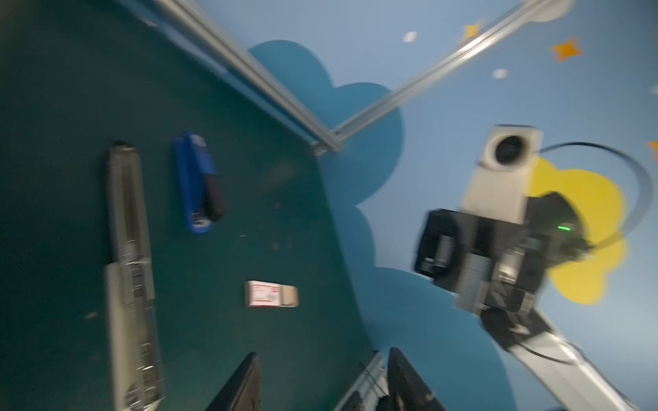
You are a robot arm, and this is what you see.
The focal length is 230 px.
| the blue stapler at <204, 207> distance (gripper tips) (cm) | 29.8 |
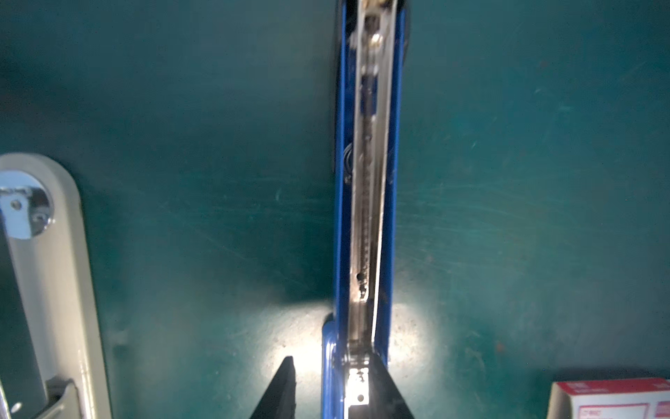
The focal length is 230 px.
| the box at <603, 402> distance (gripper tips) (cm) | 16.3 |
